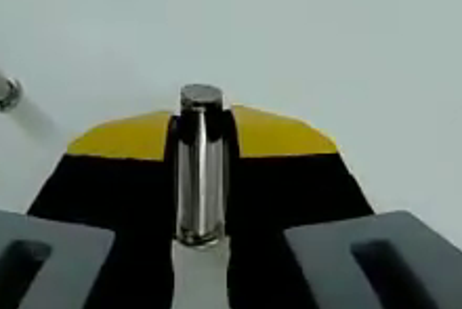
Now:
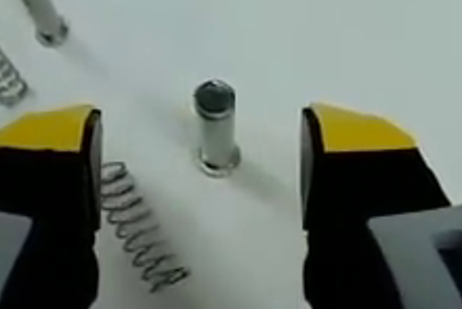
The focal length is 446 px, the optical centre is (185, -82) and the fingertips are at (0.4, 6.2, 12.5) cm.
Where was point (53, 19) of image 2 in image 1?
[1, 86]
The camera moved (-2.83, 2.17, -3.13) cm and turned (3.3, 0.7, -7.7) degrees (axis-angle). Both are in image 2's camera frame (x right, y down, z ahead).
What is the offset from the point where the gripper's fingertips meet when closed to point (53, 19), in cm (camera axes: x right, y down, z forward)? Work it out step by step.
Same point in image 1: (1, 86)
Lens distortion: too large to triangulate
Depth ≈ 18.8 cm
Right of the camera ≈ -5.9 cm
Down from the camera ≈ 4.5 cm
From the fingertips = (right, down, depth) − fingertips = (-5.9, 4.5, 18.8) − (0.4, 6.2, 12.5) = (-6.3, -1.7, 6.3) cm
Between the fingers? no
